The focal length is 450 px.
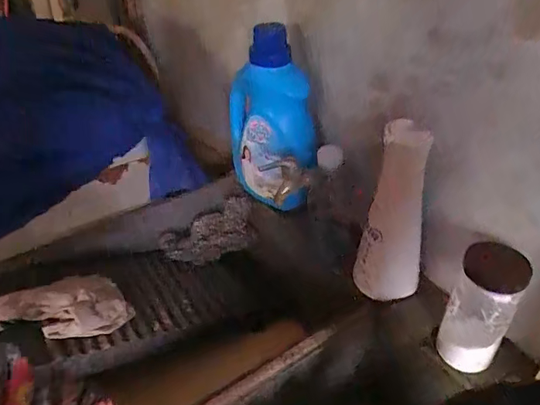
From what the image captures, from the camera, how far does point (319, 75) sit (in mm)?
618

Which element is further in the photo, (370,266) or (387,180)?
(370,266)

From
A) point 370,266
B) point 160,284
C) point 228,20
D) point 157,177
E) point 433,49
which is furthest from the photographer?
point 157,177

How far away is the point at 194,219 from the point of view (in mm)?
783

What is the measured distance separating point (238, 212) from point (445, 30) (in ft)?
1.45

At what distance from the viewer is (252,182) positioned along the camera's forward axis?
742 mm

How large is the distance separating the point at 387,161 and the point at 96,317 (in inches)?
17.05

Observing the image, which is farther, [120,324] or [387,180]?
[120,324]

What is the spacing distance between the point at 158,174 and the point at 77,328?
1.315 feet

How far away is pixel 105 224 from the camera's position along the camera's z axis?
2.457 ft

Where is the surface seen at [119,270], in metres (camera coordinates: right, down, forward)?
(-0.252, 0.114, 0.748)

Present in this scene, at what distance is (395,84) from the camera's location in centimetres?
54.0

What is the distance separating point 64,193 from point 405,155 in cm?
50.5

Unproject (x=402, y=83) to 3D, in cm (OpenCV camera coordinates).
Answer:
(16.0, -14.3, 53.7)

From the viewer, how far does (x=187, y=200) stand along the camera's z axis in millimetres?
786

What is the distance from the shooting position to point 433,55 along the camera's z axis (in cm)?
50.1

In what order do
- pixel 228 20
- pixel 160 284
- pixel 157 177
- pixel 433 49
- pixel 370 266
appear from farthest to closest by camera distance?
pixel 157 177
pixel 160 284
pixel 228 20
pixel 370 266
pixel 433 49

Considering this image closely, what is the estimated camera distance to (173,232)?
2.558 feet

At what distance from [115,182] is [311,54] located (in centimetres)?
40.0

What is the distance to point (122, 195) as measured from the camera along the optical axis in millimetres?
796

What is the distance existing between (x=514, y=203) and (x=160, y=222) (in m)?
0.54

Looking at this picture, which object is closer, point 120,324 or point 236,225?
point 120,324

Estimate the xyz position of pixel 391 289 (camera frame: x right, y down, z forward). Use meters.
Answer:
(0.157, 0.113, 0.579)
